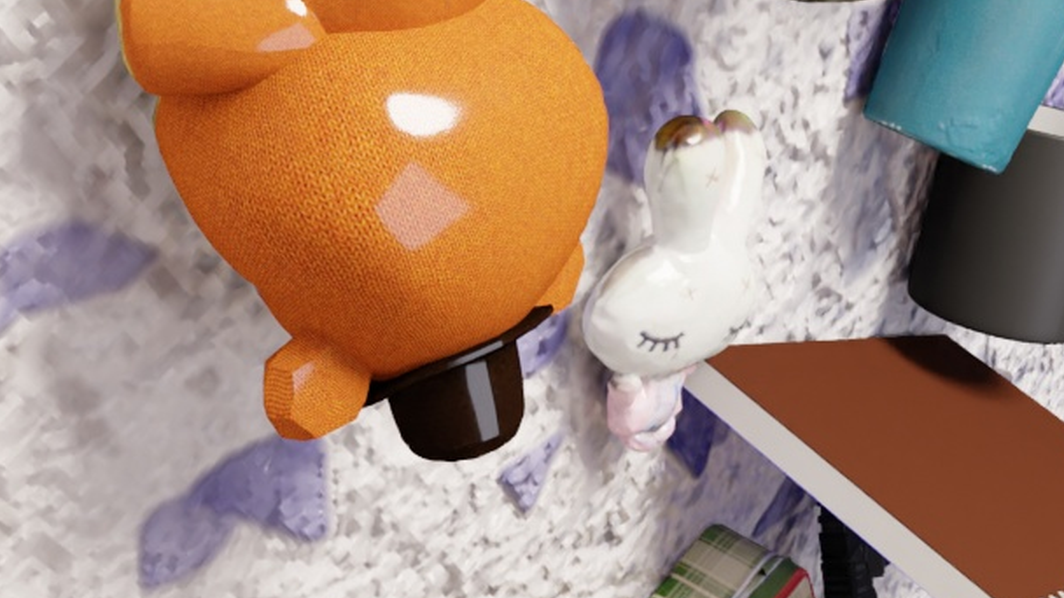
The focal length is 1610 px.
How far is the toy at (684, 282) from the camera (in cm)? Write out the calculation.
Edge pixels: (744, 114), (615, 437)
True size ≈ 11.6 cm
Apparent size = √((744 − 615)² + (437 − 114)²) = 348 px
Depth = focal length × true size ÷ apparent size = 1610 × 11.6 ÷ 348 = 53.7 cm
